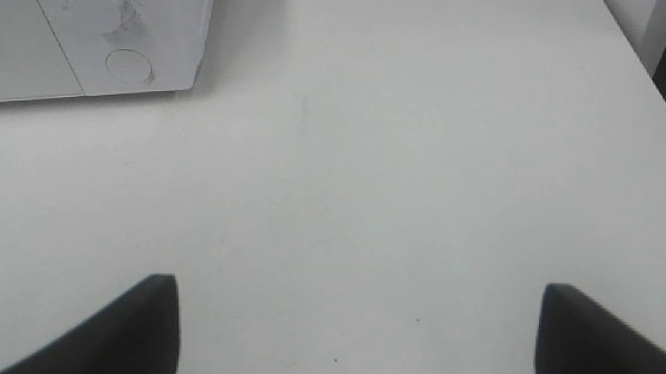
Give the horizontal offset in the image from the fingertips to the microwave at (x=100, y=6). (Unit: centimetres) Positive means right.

-18.4

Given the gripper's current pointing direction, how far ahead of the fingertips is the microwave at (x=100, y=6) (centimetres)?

35.2

